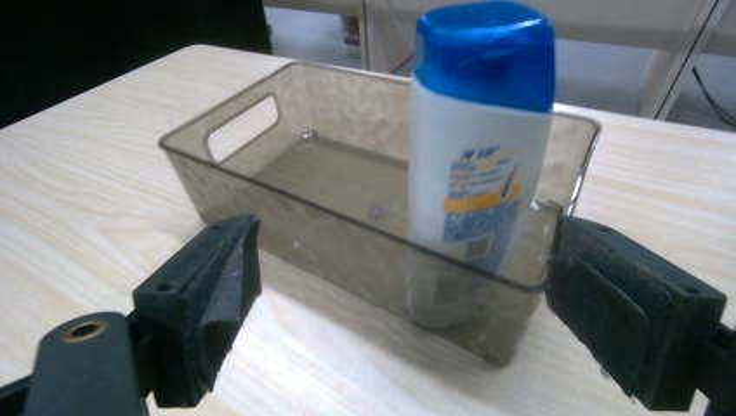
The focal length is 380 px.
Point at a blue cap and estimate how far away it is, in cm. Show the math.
Pixel: (483, 63)
Edge pixels: (417, 51), (554, 58)
Span in the image = sqrt((554 - 417)**2 + (58 - 51)**2) = 137 px
Real span ~ 4.6 cm
Depth = focal length * real span / span in the image = 380 * 4.6 / 137 = 12.8 cm
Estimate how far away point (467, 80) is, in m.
0.121
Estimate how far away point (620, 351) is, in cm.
7.3
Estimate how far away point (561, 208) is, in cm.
28.8
